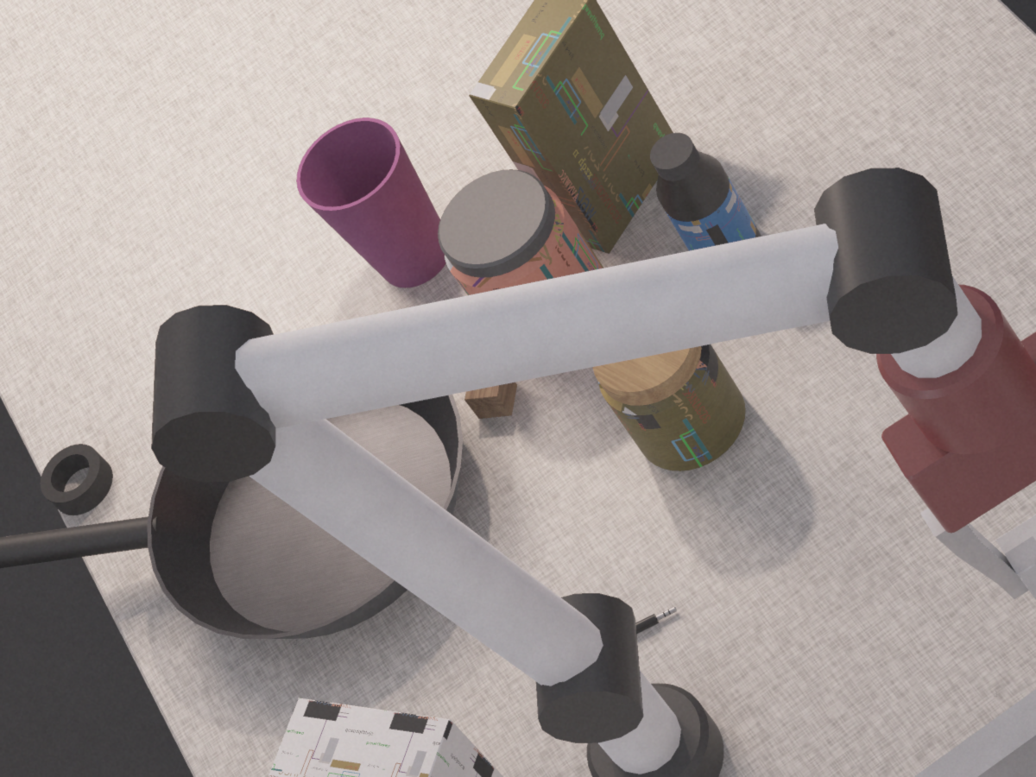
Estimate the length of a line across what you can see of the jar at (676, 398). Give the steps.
True size ≈ 7.4 cm
Edge pixels: (627, 430), (725, 368)
Size in pixels = √((725 - 627)² + (430 - 368)²) = 116 px
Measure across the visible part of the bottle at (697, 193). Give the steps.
True size ≈ 4.7 cm
Edge pixels: (665, 212), (728, 177)
Size in pixels = √((728 - 665)² + (212 - 177)²) = 72 px
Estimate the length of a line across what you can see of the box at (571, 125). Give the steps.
True size ≈ 10.9 cm
Edge pixels: (514, 164), (642, 79)
Size in pixels = √((642 - 514)² + (164 - 79)²) = 154 px
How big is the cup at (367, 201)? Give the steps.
True size ≈ 12.9 cm
Edge pixels: (330, 129), (410, 286)
Size in pixels = √((410 - 330)² + (286 - 129)²) = 176 px
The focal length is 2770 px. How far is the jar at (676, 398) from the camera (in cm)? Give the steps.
Distance = focal length · true size / size in pixels = 2770 · 7.4 / 116 = 176.7 cm
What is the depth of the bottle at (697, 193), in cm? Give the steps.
Distance = focal length · true size / size in pixels = 2770 · 4.7 / 72 = 180.8 cm
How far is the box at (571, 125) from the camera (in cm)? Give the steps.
Distance = focal length · true size / size in pixels = 2770 · 10.9 / 154 = 196.1 cm
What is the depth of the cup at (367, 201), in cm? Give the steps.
Distance = focal length · true size / size in pixels = 2770 · 12.9 / 176 = 203.0 cm
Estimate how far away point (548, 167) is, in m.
1.877
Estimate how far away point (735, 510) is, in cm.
178.8
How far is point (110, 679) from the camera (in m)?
2.986
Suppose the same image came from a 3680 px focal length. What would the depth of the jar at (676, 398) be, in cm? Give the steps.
Distance = focal length · true size / size in pixels = 3680 · 7.4 / 116 = 234.8 cm
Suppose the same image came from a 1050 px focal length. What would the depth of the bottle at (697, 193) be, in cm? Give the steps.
Distance = focal length · true size / size in pixels = 1050 · 4.7 / 72 = 68.5 cm
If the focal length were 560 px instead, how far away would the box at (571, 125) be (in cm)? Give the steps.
Distance = focal length · true size / size in pixels = 560 · 10.9 / 154 = 39.6 cm
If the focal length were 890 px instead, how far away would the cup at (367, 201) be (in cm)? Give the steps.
Distance = focal length · true size / size in pixels = 890 · 12.9 / 176 = 65.2 cm
